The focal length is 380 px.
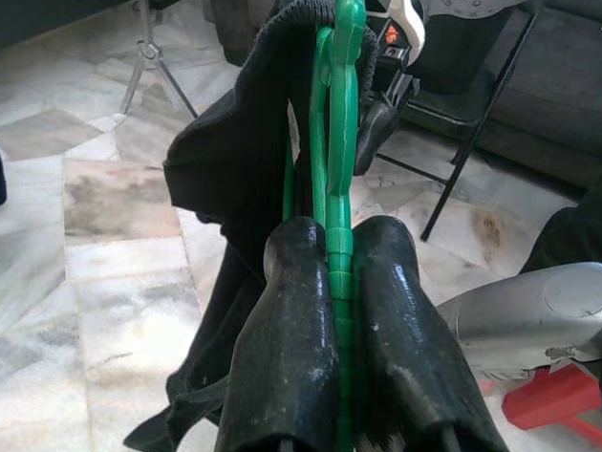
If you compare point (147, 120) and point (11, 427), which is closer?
point (11, 427)

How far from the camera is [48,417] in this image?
780 mm

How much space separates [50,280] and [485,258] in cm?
120.3

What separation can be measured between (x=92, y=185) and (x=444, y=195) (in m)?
1.050

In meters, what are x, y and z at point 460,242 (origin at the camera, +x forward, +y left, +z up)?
(1.169, -0.488, -0.051)

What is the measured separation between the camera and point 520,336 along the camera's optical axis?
1.123 ft

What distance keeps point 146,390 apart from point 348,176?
899mm

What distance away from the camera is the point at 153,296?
3.162ft

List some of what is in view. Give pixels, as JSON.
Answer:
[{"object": "green hanger", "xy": [336, 187]}]

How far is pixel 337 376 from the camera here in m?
0.061

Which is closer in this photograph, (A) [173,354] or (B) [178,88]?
(A) [173,354]

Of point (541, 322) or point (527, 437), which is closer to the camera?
point (541, 322)

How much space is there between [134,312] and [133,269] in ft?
0.416

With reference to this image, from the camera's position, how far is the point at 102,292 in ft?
3.130

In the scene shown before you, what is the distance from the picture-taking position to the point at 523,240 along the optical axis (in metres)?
1.199

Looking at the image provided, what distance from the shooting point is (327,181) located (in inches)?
3.63

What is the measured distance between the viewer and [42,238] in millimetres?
1029

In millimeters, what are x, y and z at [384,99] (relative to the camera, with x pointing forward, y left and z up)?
(243, -53, 80)
